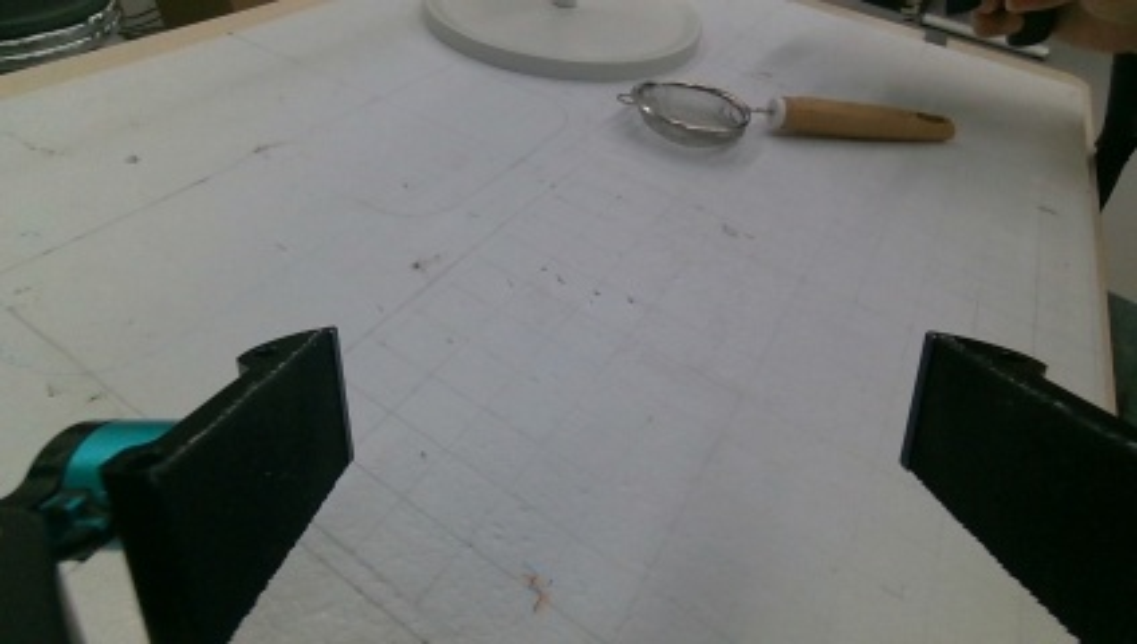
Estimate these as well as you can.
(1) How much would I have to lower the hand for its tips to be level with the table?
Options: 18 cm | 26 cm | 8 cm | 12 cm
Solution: 8 cm
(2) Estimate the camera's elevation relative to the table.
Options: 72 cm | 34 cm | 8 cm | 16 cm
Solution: 16 cm
